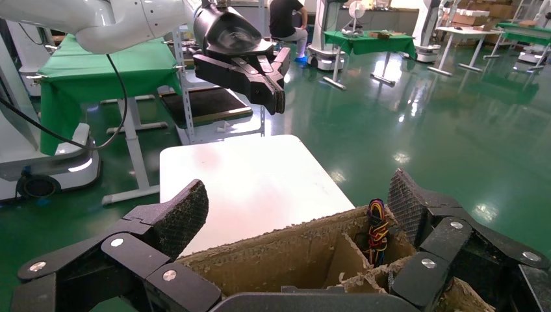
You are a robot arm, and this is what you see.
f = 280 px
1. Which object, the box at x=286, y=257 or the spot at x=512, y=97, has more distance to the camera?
The spot at x=512, y=97.
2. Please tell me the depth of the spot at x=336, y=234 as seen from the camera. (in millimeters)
474 millimeters.
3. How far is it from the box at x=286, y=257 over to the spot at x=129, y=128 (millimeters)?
1430 millimeters.
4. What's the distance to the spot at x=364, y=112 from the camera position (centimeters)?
319.5 centimeters.
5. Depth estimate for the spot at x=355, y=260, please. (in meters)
0.437 meters.
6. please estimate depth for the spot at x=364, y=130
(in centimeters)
284.4 centimeters.
